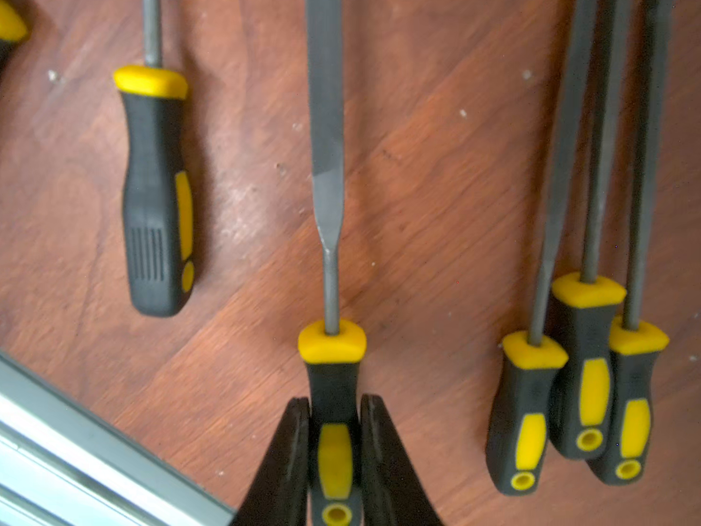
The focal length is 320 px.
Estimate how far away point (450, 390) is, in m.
0.119
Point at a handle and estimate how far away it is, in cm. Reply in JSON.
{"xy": [636, 346], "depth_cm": 10.0}
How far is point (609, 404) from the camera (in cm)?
10.2
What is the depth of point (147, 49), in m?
0.073
